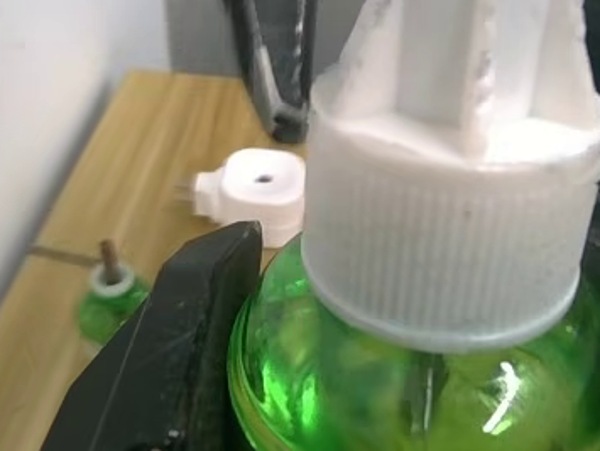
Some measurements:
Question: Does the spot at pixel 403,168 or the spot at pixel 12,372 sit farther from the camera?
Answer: the spot at pixel 12,372

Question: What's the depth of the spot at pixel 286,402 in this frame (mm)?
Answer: about 67 millimetres

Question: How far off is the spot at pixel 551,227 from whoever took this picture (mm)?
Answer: about 57 millimetres

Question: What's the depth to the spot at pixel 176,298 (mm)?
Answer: about 73 millimetres

